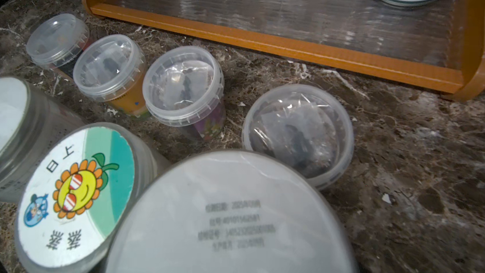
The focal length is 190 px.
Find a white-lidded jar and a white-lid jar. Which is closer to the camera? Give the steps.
White-lidded jar: at (229, 230), depth: about 7.1 cm
White-lid jar: at (97, 171), depth: about 11.6 cm
Depths: 7.1 < 11.6
Closer: white-lidded jar
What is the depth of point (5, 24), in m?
0.410
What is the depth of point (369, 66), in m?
0.176
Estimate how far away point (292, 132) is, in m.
0.130
